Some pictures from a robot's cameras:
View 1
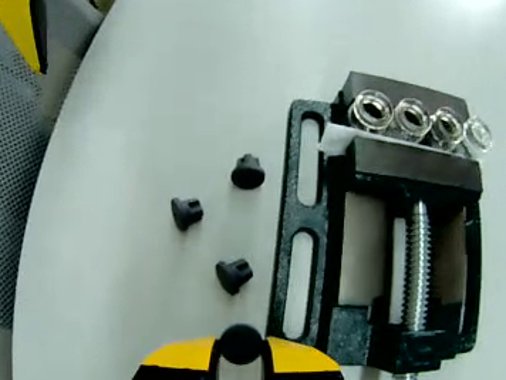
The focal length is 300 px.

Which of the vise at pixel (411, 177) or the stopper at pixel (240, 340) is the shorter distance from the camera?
The stopper.
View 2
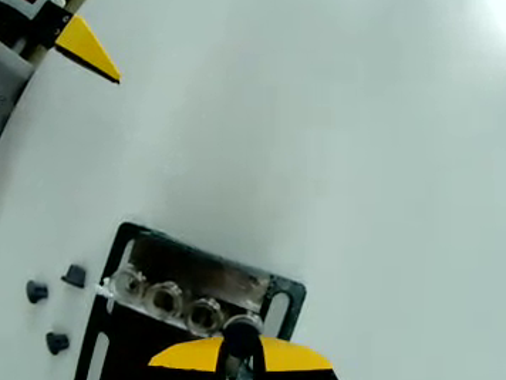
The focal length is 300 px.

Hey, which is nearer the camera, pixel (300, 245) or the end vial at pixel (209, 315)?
The end vial at pixel (209, 315).
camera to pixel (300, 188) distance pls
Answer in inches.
8.4 inches.
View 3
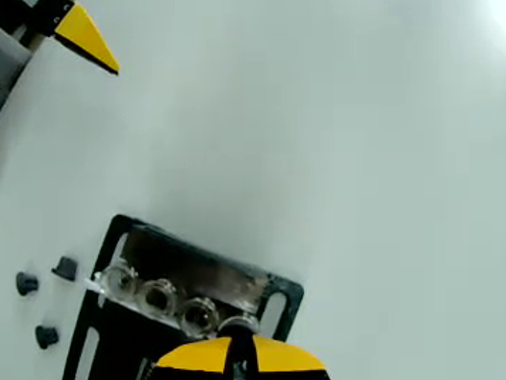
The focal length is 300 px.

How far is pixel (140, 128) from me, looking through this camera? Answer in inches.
8.4 inches.
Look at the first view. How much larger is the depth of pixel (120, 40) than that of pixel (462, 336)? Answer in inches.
3.2 inches.
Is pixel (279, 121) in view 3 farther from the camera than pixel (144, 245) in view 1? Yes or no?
Yes.
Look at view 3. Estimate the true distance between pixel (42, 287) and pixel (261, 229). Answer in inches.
7.0 inches.
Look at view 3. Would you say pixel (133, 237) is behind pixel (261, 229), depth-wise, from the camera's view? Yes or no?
No.
